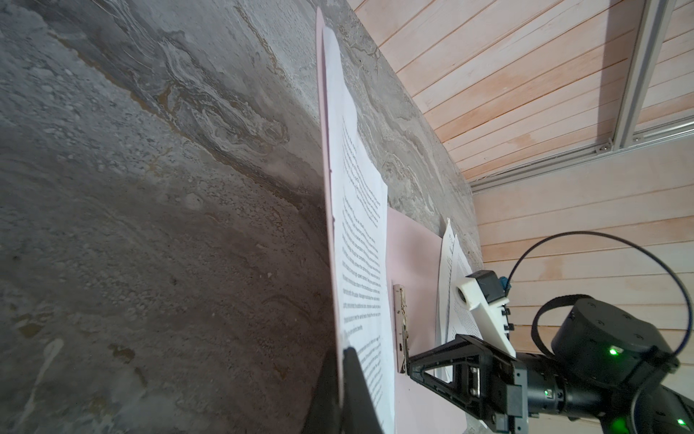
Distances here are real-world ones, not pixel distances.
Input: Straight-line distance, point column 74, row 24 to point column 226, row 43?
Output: 9.3 cm.
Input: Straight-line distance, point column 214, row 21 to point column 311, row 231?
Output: 17.6 cm.
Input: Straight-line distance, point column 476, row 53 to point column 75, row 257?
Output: 64.6 cm.
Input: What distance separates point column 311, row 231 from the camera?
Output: 22.8 cm.
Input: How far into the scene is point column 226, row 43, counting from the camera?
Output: 19.7 cm.
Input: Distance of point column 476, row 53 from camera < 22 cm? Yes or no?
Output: No.
